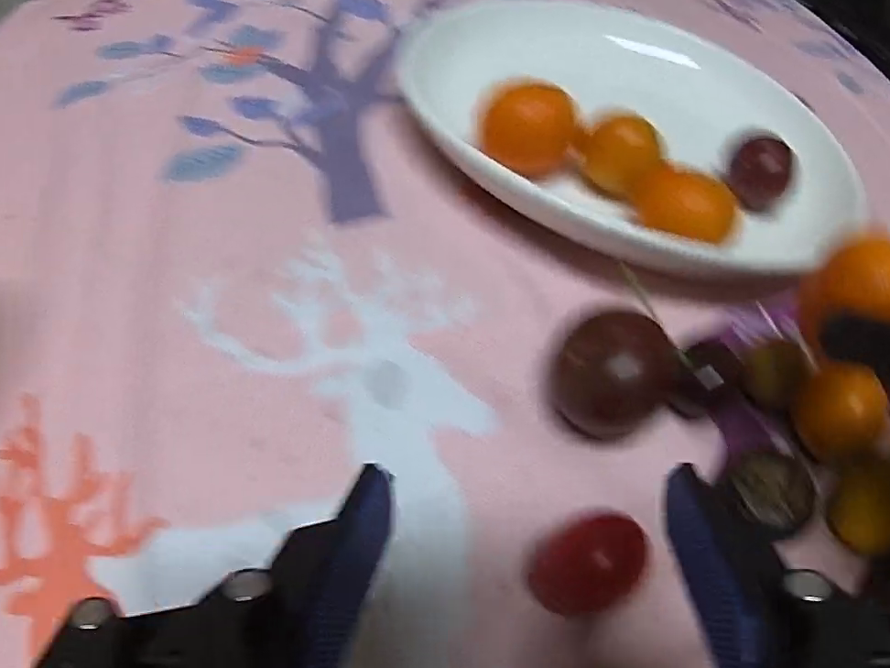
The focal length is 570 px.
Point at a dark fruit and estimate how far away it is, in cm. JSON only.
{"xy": [589, 566], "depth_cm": 13.4}
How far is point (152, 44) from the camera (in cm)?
27.8
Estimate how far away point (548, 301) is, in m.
0.21
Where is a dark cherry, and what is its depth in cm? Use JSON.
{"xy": [762, 165], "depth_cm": 24.5}
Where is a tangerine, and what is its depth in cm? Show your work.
Position in the image: (527, 128)
Endpoints: (489, 104), (571, 147)
Size in the image = sqrt((571 - 489)^2 + (147 - 104)^2) = 93 px
True size ≈ 3.8 cm
Depth = focal length * true size / size in the image = 570 * 3.8 / 93 = 23.3 cm
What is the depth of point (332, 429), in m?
0.16
